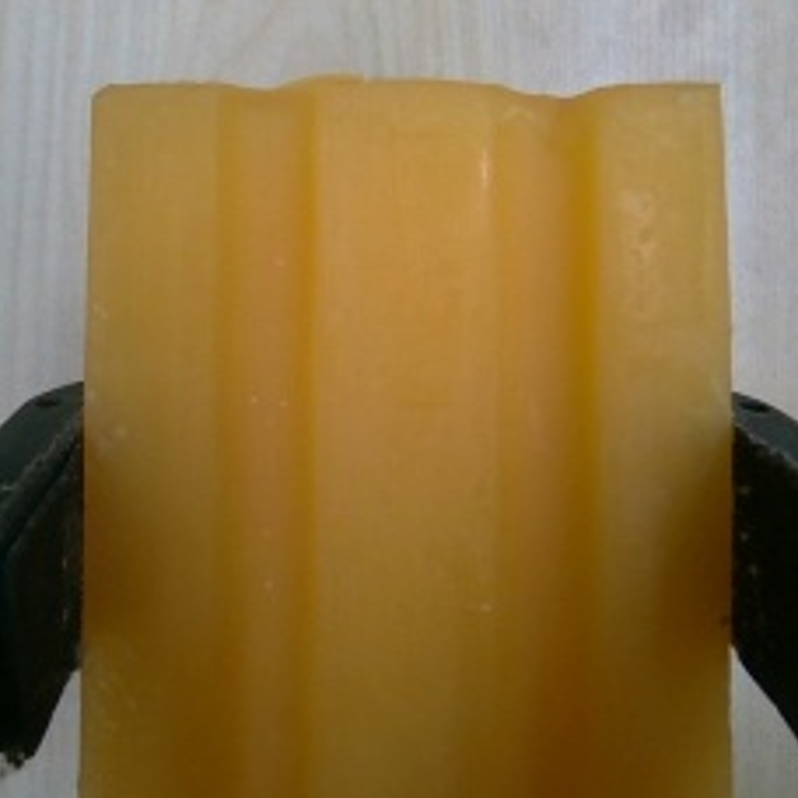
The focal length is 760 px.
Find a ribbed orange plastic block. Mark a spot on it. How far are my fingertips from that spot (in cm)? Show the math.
Where the fingertips would meet: pixel (387, 428), depth ≈ 11.4 cm
Ribbed orange plastic block: pixel (404, 446), depth ≈ 7.5 cm
Ahead = object depth - fingertip depth = 7.5 - 11.4 = -3.9 cm
Right of the fingertips ≈ -0.2 cm
Down from the fingertips ≈ -0.1 cm
Straight-line distance = √(ahead² + right² + down²) = √((-3.9)² + (-0.2)² + (-0.1)²) = 3.9 cm
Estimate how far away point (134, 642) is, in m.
0.077
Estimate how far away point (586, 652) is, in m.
0.076
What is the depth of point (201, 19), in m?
0.172
